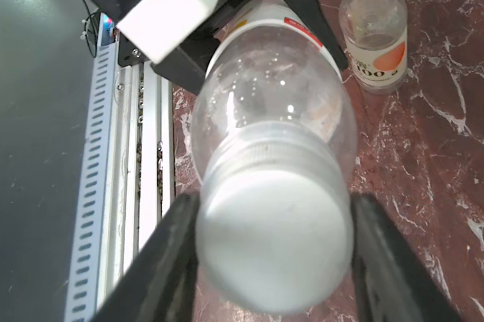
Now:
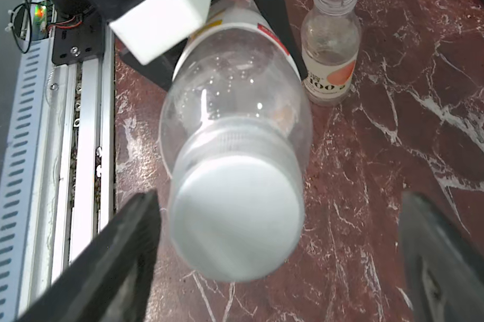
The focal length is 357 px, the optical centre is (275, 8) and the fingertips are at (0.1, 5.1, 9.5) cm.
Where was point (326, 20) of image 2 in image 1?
[364, 1]
